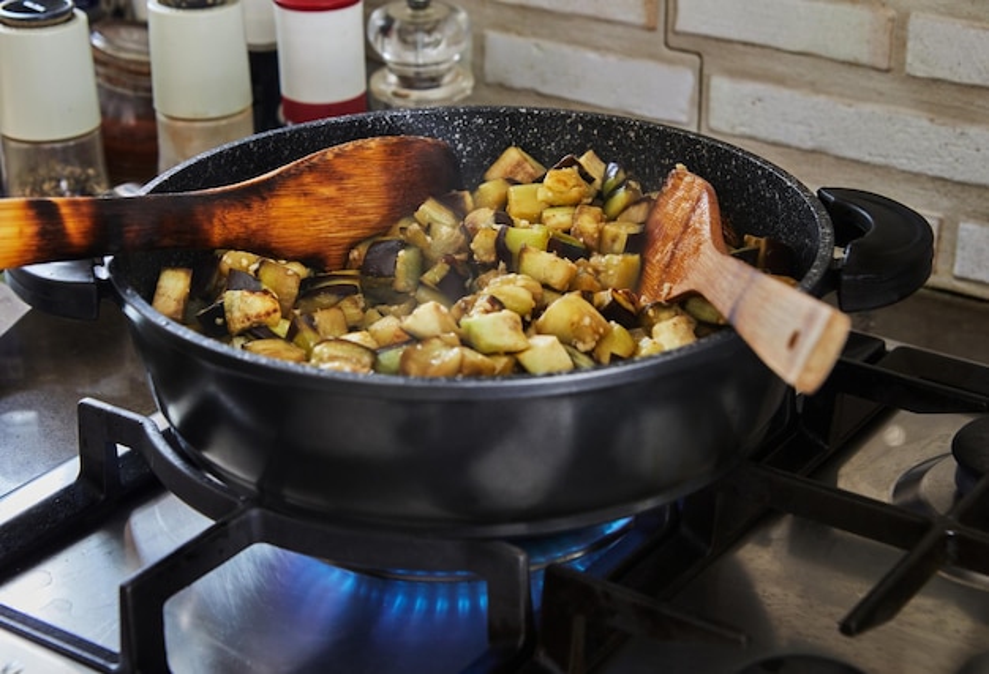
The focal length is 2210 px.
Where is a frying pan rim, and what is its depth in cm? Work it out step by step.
Location: (470, 384)
Edges: (128, 308), (830, 251)
Apparent size = √((830 − 128)² + (308 − 251)²) = 704 px
True size ≈ 25.9 cm
Distance = focal length × true size ÷ apparent size = 2210 × 25.9 ÷ 704 = 81.3 cm
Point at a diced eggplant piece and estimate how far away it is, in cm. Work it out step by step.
Location: (572, 322)
Edges: (539, 316), (607, 330)
Apparent size = √((607 − 539)² + (330 − 316)²) = 69 px
True size ≈ 2.9 cm
Distance = focal length × true size ÷ apparent size = 2210 × 2.9 ÷ 69 = 92.9 cm
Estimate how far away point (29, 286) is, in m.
0.922
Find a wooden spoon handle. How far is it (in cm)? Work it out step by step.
Location: (774, 319)
Edges: (699, 259), (833, 365)
Apparent size = √((833 − 699)² + (365 − 259)²) = 171 px
True size ≈ 6.2 cm
Distance = focal length × true size ÷ apparent size = 2210 × 6.2 ÷ 171 = 80.1 cm
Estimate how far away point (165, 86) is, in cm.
133.8
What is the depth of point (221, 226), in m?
0.964
